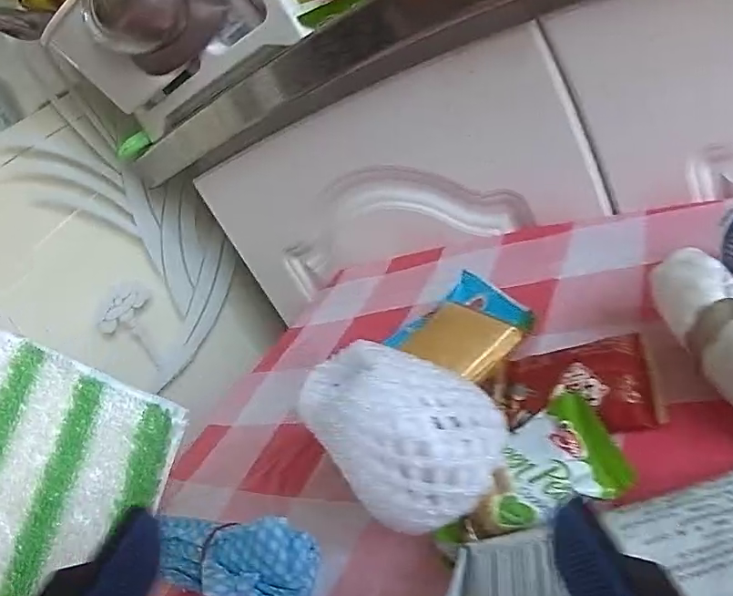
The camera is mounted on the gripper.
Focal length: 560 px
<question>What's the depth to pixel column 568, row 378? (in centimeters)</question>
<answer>approx. 23.0 cm</answer>
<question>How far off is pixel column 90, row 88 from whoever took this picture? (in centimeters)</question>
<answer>approx. 58.0 cm</answer>
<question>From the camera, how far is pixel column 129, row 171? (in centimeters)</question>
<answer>approx. 60.8 cm</answer>
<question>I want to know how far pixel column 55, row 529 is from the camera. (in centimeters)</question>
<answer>approx. 16.6 cm</answer>
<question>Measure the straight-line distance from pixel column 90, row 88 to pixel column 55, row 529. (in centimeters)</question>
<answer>approx. 57.7 cm</answer>
